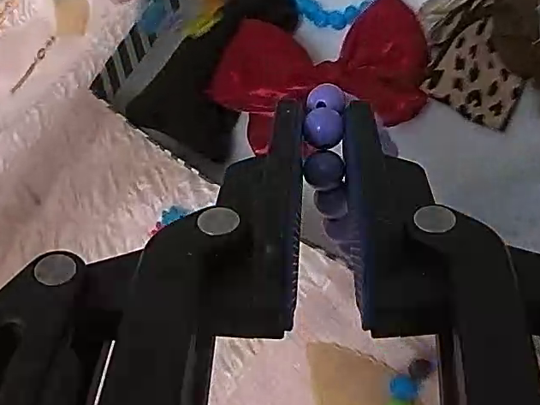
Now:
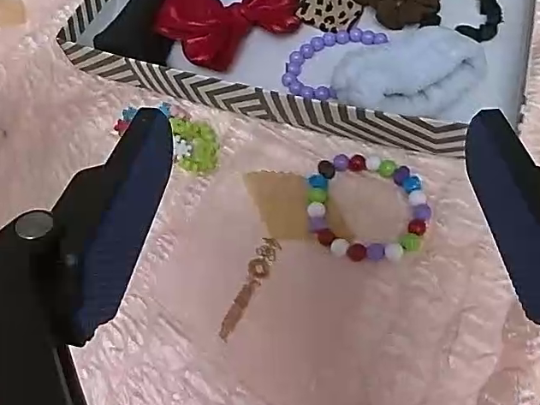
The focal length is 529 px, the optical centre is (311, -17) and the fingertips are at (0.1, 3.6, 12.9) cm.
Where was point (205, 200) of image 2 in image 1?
[250, 370]
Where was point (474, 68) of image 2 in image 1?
out of view
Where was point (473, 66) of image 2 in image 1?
out of view
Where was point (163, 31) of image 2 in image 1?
[222, 98]
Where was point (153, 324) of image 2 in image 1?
out of view
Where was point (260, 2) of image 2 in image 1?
[366, 61]
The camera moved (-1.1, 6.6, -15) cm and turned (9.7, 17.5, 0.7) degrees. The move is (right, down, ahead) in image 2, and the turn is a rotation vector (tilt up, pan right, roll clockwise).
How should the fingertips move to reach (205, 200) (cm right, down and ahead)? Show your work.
Match in image 1: (250, 370)
Lens distortion: too large to triangulate
Depth ≈ 28.6 cm
Right of the camera ≈ -6.2 cm
Down from the camera ≈ 12.6 cm
From the fingertips = (right, down, depth) - fingertips = (-6.2, 12.6, 28.6) - (0.1, 3.6, 12.9) = (-6.3, 9.0, 15.7) cm
Between the fingers? no
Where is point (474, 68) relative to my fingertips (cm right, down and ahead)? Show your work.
Match in image 1: out of view, so can't triangulate
Depth ≈ 29.8 cm
Right of the camera ≈ 9.6 cm
Down from the camera ≈ 4.9 cm
From the fingertips = (right, down, depth) - fingertips = (9.6, 4.9, 29.8) - (0.1, 3.6, 12.9) = (9.5, 1.3, 16.9) cm
Between the fingers? no
